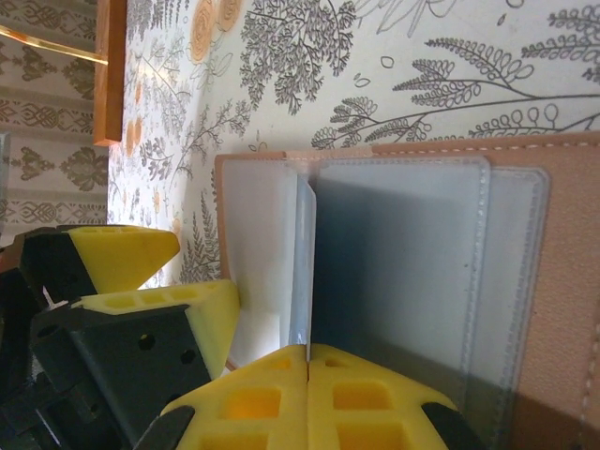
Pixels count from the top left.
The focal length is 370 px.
[INFO] farther of point (184, 103) and the card holder at (562, 282): point (184, 103)
[INFO] farthest of point (299, 149) and point (586, 49): point (299, 149)
[INFO] d(point (299, 149), the card holder at (562, 282)): 9.6 cm
[INFO] point (13, 136) / point (112, 127) distance: 20.7 cm
[INFO] distance point (256, 244) to point (586, 49): 12.0 cm
